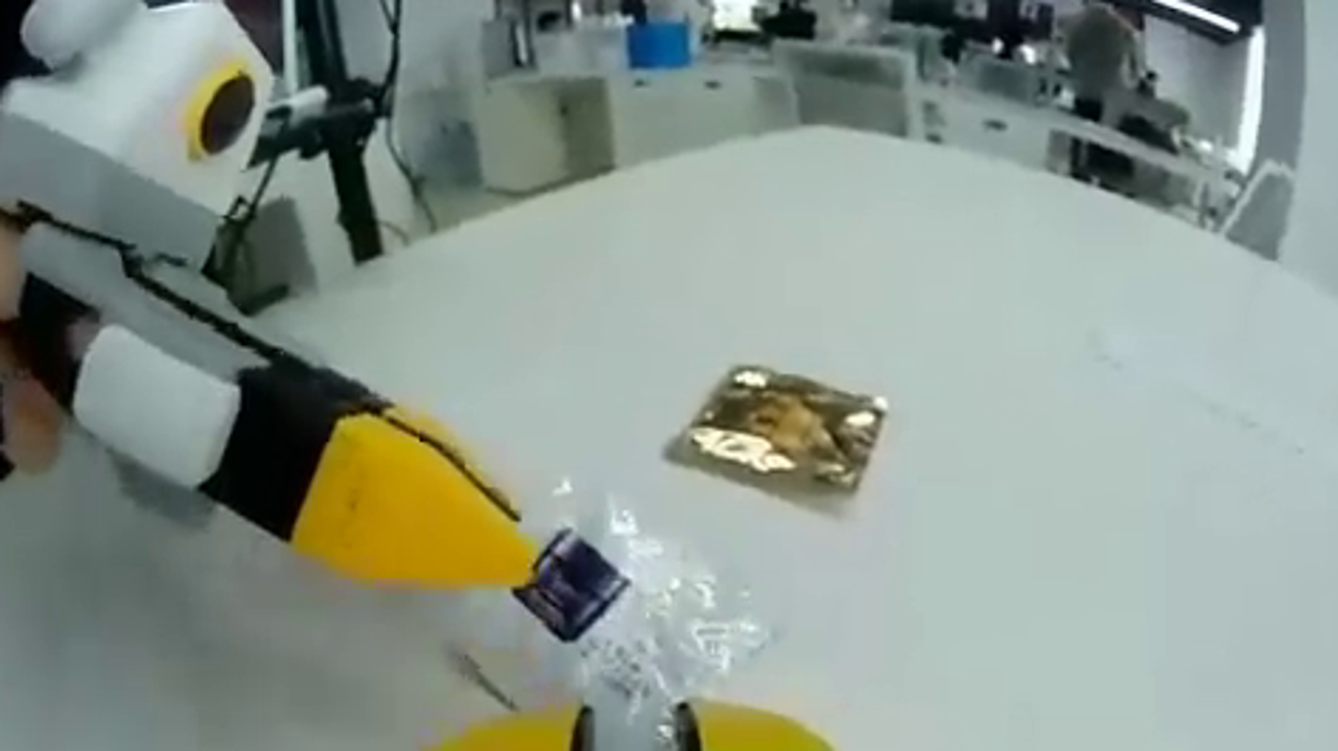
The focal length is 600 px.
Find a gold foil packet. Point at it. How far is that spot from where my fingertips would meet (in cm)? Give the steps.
Where the fingertips would meet: pixel (687, 690), depth ≈ 12.8 cm
Gold foil packet: pixel (780, 429), depth ≈ 20.4 cm
Forward = object depth − fingertip depth = 20.4 − 12.8 = 7.6 cm
Right of the fingertips ≈ 3.8 cm
Down from the fingertips ≈ -6.1 cm
Distance = √(forward² + right² + down²) = √(7.6² + 3.8² + (-6.1)²) = 10.5 cm
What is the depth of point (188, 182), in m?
0.109
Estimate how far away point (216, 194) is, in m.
0.124
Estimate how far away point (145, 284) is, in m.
0.103
